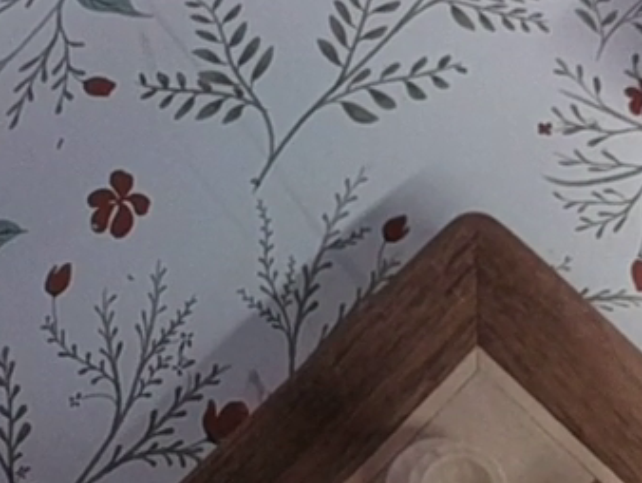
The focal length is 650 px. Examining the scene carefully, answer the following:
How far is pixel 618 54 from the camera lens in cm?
16.4

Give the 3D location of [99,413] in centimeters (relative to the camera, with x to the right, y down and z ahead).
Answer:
(-5.1, 3.9, 14.0)

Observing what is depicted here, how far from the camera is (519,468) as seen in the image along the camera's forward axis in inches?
4.23

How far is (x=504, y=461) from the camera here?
0.108 m

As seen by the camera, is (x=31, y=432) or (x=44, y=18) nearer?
(x=31, y=432)

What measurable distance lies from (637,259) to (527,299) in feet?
0.153

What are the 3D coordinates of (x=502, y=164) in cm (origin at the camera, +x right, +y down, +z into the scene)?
(4.4, -1.9, 15.4)

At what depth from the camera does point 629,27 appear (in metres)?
0.167

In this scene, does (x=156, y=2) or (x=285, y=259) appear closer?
(x=285, y=259)

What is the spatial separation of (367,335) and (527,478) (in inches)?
1.54

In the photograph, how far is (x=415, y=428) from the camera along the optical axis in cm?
11.1

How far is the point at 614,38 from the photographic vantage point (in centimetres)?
16.5

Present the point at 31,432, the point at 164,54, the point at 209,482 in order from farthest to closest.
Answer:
the point at 164,54
the point at 31,432
the point at 209,482

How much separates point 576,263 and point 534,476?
58 mm

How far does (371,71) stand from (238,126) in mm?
37

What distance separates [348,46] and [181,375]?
0.094 metres

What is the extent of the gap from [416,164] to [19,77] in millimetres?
116

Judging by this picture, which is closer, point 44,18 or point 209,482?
point 209,482

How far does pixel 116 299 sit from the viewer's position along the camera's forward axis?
0.487 ft

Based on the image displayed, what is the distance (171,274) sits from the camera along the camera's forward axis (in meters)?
0.150

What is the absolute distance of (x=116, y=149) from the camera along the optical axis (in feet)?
0.530

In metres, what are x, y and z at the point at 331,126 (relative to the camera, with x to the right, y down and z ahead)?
(0.002, -0.029, 0.160)

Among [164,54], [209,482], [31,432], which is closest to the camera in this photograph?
[209,482]
